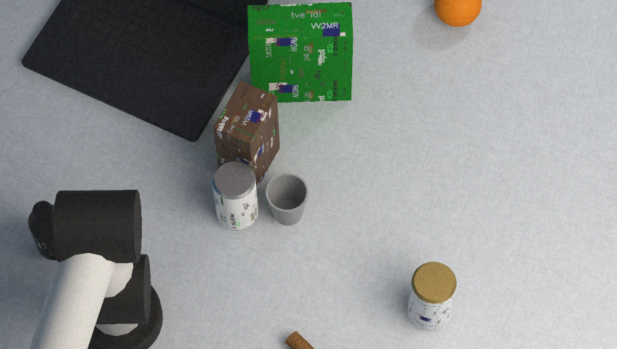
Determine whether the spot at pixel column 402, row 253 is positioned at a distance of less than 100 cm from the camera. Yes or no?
no
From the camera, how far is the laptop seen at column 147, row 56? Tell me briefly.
That's 262 cm.
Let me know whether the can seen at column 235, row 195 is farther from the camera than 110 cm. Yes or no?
yes
